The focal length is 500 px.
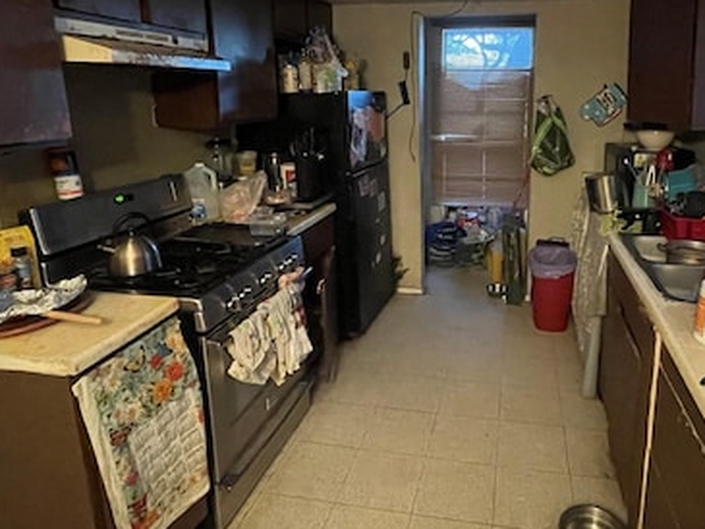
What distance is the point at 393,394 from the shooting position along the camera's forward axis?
2723mm

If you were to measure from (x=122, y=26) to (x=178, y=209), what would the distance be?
901 millimetres

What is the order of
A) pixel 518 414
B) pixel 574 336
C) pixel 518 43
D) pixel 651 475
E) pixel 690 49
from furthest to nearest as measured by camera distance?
pixel 518 43 → pixel 574 336 → pixel 518 414 → pixel 690 49 → pixel 651 475

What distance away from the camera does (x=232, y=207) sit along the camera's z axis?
8.79 ft

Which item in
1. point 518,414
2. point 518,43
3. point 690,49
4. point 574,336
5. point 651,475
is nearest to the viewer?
point 651,475

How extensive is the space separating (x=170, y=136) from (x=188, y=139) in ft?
0.45

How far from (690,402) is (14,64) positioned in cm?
193

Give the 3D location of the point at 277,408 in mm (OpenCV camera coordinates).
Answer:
(-288, 587, 2322)

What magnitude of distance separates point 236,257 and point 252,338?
34 cm

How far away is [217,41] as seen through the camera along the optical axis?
2256 mm

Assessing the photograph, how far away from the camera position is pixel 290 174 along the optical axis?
111 inches

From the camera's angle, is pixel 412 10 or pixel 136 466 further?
pixel 412 10

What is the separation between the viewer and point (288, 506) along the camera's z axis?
83.3 inches

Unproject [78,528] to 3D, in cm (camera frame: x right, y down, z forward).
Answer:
(-69, 67, 157)

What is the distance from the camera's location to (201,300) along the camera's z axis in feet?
5.73

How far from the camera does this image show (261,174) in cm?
274

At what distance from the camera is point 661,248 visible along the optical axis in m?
1.94

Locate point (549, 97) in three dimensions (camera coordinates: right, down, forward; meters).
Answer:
(1.38, -1.17, 3.20)

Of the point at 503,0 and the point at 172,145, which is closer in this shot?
the point at 172,145

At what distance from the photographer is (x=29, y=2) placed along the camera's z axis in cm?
147

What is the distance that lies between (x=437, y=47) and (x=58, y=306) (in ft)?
10.8

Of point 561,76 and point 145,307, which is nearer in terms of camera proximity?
point 145,307

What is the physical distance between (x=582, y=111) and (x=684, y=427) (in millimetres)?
2609
